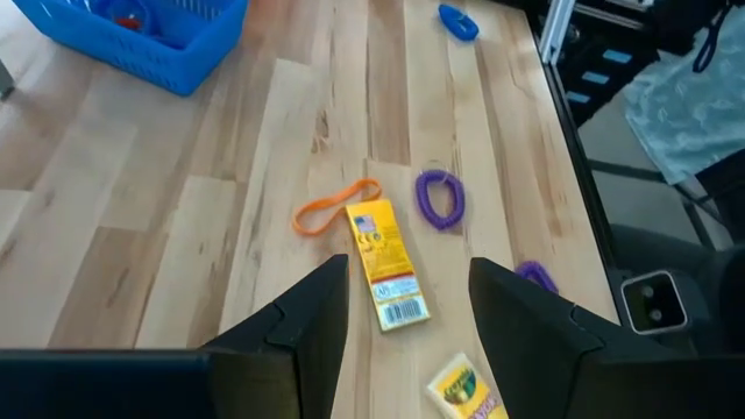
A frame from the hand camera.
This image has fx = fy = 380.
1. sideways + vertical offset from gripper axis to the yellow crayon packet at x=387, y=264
0.1 in left / 2.9 in down
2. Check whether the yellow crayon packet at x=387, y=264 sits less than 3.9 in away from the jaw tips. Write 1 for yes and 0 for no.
0
